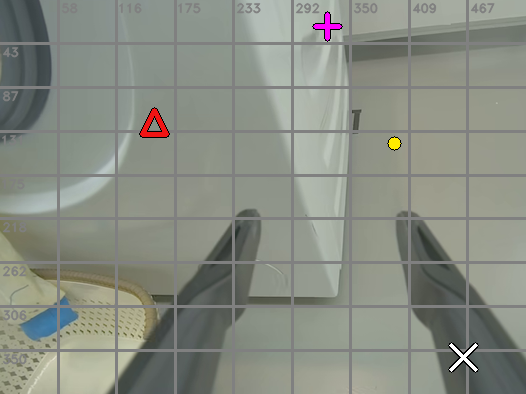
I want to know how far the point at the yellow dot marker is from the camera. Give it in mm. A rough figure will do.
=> 651
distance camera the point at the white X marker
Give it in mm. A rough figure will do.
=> 60
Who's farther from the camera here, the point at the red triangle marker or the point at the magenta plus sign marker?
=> point at the magenta plus sign marker
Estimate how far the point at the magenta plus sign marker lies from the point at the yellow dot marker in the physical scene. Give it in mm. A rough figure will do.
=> 302
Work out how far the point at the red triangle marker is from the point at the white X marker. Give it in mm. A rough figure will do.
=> 245
